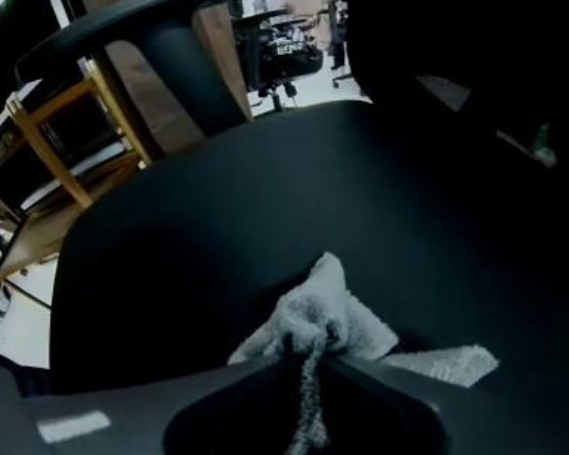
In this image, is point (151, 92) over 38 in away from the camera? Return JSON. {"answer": false}
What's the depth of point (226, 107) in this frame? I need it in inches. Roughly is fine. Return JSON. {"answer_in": 11}
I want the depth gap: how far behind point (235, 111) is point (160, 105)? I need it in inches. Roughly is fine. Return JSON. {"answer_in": 9}
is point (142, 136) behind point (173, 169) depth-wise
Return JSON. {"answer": true}
